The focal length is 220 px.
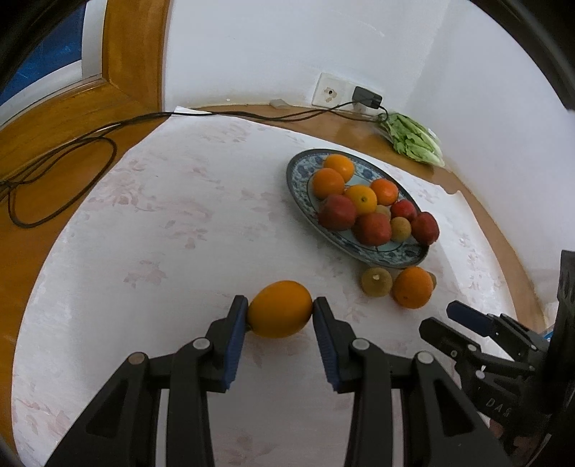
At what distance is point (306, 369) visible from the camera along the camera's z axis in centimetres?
12.1

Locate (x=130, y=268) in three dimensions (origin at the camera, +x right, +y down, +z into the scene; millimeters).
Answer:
(-103, 15, 129)

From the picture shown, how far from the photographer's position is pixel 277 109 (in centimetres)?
38.6

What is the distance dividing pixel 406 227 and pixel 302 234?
10.5 centimetres

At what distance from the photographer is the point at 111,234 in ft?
0.457

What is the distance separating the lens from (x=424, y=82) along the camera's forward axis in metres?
0.459

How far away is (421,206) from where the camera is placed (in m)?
0.280

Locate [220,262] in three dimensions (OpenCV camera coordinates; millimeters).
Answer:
(-40, 12, 151)

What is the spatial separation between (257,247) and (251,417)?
0.118 m

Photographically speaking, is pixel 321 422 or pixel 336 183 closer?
pixel 321 422

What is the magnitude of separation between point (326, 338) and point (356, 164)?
24.7cm

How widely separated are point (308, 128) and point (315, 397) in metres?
0.387

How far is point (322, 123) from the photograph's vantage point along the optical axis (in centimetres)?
38.7

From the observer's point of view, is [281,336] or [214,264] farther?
[214,264]

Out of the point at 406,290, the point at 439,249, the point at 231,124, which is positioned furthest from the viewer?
the point at 231,124

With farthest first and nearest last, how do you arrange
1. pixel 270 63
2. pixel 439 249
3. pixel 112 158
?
pixel 270 63 > pixel 439 249 > pixel 112 158

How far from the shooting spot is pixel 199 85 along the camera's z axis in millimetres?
293

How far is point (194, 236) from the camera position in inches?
6.25

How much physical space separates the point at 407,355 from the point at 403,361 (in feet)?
0.316

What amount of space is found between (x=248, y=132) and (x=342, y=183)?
0.170m

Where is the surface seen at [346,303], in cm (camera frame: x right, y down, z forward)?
(5.1, 4.3, 15.6)

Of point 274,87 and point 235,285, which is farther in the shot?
point 274,87

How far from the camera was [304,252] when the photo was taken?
0.175 m
